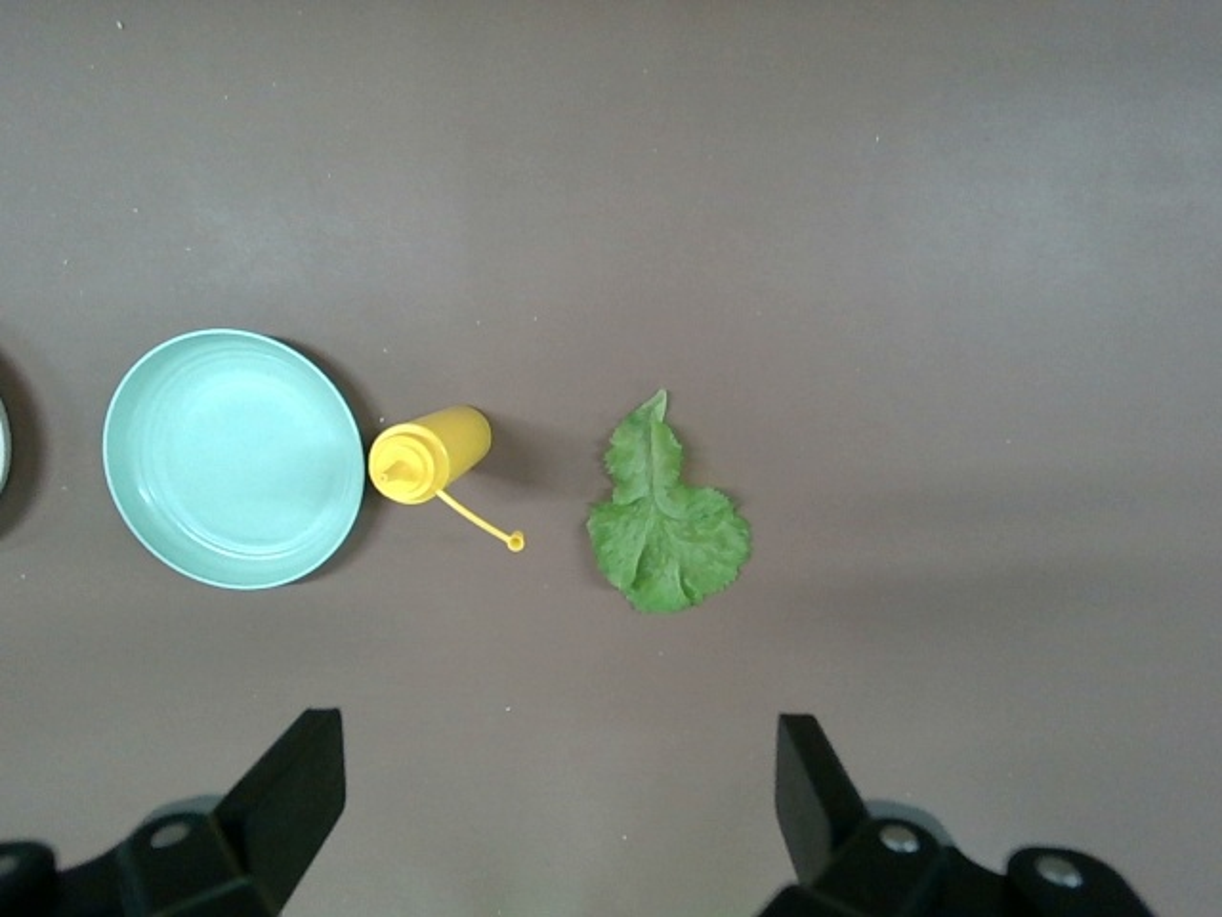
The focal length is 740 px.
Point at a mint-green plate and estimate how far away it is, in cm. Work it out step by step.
Position in the image: (231, 440)
Opposite edges: (137, 362), (329, 554)
Span in pixels = √((329 - 137)² + (554 - 362)²) = 272 px
Physical span ≈ 19.7 cm
Depth = focal length · physical span / span in pixels = 740 · 19.7 / 272 = 53.6 cm
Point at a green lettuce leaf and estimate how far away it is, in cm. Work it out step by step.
Position in the image: (673, 543)
Opposite edges: (610, 445), (706, 597)
Span in pixels = √((706 - 610)² + (597 - 445)²) = 180 px
Physical span ≈ 14.0 cm
Depth = focal length · physical span / span in pixels = 740 · 14.0 / 180 = 57.6 cm
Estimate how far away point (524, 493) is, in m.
0.572
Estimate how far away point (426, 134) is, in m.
0.528
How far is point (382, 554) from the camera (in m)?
0.584
